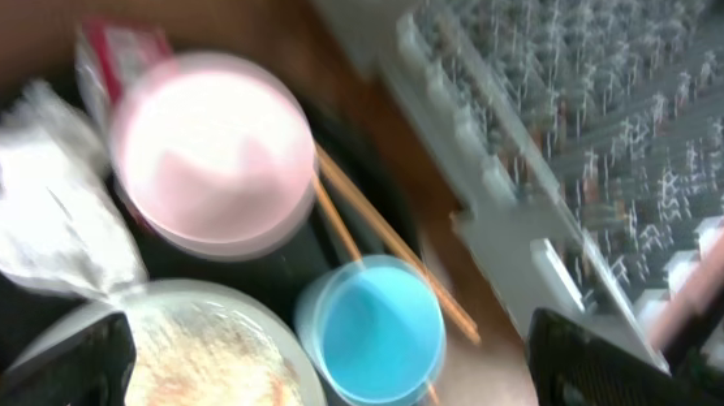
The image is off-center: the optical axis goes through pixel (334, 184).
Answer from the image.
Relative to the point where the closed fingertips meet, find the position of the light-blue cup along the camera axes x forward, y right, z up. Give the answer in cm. (17.2, 2.5, -6.0)
